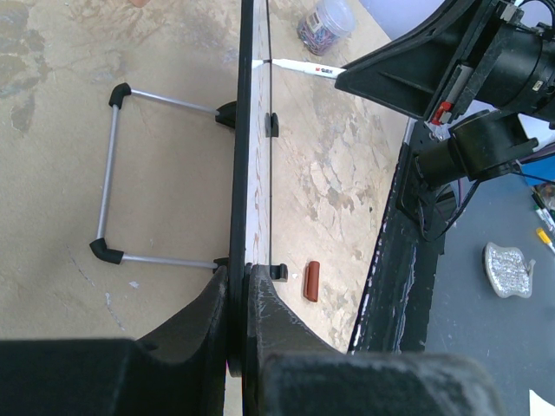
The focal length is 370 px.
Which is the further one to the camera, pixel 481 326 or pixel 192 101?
pixel 481 326

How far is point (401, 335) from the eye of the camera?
1.475ft

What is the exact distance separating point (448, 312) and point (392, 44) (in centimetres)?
38.7

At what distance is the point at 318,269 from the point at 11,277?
276mm

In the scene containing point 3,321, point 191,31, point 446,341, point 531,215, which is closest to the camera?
point 3,321

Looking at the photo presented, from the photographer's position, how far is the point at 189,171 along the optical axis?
1.134 ft

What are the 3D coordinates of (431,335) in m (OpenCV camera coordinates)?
(0.201, 0.167, 0.489)

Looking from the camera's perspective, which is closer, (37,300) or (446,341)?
(37,300)

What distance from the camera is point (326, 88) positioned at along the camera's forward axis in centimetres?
52.0

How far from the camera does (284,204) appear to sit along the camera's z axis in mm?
407

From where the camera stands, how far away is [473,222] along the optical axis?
665 millimetres

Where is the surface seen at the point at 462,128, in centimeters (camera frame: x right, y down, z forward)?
(24.6, -10.5, 50.3)

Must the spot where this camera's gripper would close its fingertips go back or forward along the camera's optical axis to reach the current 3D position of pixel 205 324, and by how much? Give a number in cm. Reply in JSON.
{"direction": "back", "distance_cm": 6.1}

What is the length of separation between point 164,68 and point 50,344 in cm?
37.4

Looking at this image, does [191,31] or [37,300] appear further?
[191,31]

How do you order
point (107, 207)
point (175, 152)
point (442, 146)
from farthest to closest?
point (442, 146), point (175, 152), point (107, 207)

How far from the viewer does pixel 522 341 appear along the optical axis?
643 millimetres

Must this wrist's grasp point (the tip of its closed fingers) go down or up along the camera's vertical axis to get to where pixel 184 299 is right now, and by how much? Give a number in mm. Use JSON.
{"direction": "down", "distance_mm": 49}

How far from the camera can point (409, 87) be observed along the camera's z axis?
31.2 centimetres

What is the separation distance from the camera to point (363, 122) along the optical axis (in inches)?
21.77

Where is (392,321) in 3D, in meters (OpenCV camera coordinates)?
(0.138, 0.137, 0.450)

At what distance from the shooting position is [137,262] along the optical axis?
29.1cm

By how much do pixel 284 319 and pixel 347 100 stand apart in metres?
0.50

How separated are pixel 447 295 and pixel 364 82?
0.36 m

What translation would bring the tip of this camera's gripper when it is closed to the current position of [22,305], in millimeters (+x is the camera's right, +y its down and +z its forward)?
(-155, 38, 89)

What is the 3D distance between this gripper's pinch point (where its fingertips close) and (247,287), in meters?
0.03

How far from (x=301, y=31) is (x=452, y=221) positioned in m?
0.35
